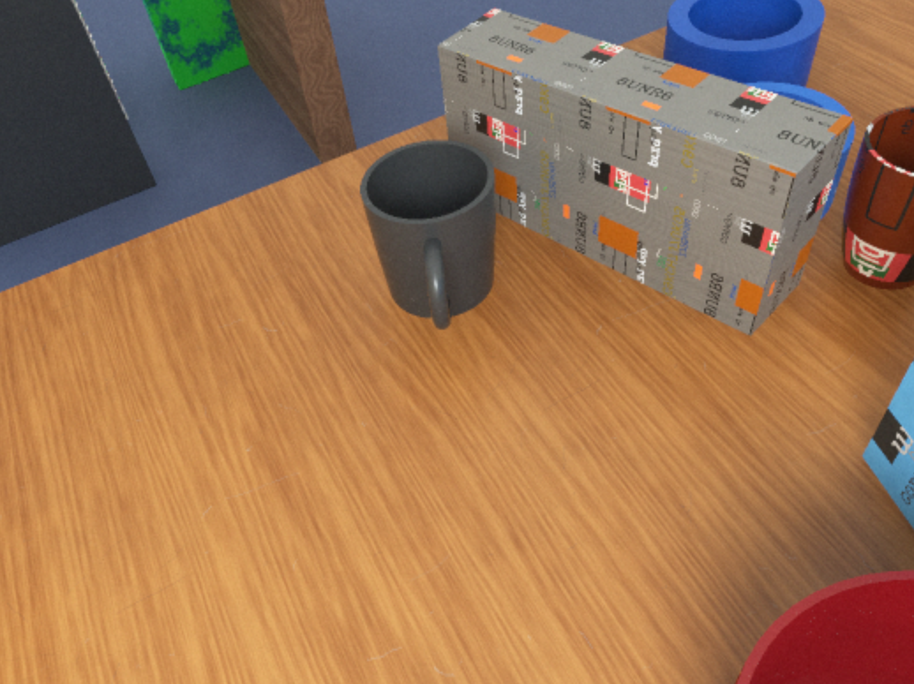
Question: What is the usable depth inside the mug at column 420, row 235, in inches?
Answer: approximately 3 inches

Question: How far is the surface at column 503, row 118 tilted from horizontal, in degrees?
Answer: approximately 90 deg

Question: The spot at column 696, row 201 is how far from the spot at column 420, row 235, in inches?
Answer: approximately 6 inches

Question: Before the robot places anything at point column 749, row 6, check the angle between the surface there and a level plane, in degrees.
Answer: approximately 90 deg

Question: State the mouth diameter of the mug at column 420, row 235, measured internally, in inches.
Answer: approximately 3 inches

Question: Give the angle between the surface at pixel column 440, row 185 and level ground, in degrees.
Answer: approximately 87 deg

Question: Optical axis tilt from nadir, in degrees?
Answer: approximately 42 deg

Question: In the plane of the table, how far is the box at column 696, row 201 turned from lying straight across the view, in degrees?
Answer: approximately 43 deg

